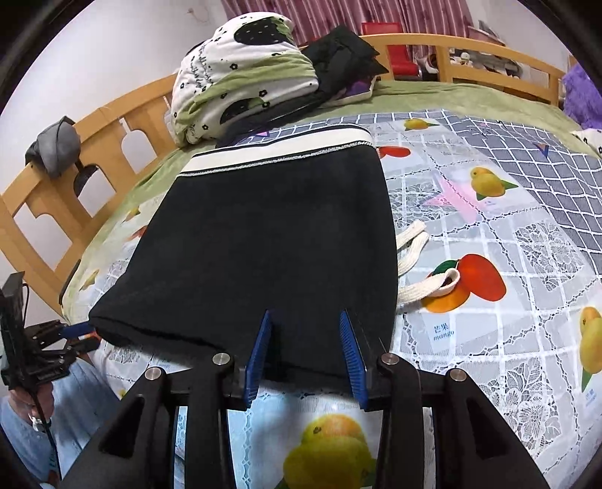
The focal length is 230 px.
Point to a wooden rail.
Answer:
(94, 151)

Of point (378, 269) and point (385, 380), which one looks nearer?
point (385, 380)

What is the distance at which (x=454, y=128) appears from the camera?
347 millimetres

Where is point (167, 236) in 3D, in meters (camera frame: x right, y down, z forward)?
(-0.164, -0.023, 0.241)

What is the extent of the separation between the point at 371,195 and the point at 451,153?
0.24 metres

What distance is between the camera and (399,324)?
155 mm

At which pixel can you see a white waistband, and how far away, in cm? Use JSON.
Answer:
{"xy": [278, 151], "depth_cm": 24.5}

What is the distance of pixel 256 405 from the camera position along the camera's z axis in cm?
13.8

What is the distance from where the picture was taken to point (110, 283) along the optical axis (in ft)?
1.01

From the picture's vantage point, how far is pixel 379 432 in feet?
0.35

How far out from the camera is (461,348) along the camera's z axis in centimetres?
12.6

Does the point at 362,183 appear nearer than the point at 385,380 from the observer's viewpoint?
No

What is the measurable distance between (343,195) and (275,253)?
0.07 m

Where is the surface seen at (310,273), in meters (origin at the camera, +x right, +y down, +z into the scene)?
(0.003, 0.012, 0.157)

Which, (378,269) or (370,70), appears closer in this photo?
(378,269)

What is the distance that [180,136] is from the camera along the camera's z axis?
2.442 feet

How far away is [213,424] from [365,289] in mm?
121

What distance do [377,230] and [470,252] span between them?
101 millimetres

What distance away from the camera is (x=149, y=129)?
0.70m
